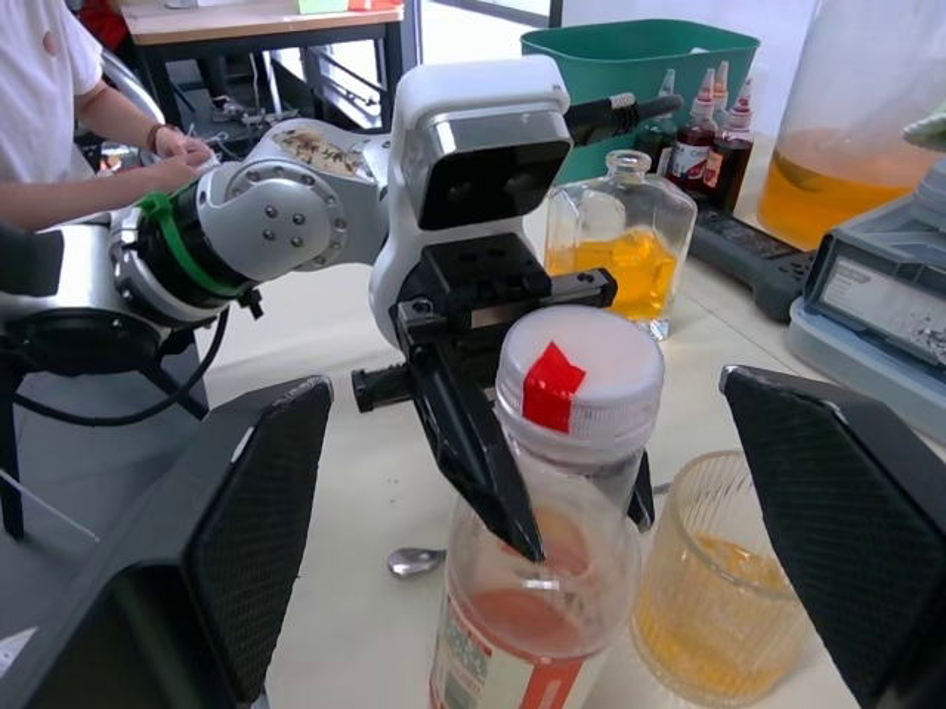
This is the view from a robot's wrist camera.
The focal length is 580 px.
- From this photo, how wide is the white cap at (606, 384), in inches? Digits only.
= 1.3
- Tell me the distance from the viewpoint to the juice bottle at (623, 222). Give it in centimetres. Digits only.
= 39.8
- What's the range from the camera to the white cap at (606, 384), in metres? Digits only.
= 0.114
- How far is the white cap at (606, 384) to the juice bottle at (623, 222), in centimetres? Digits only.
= 30.9
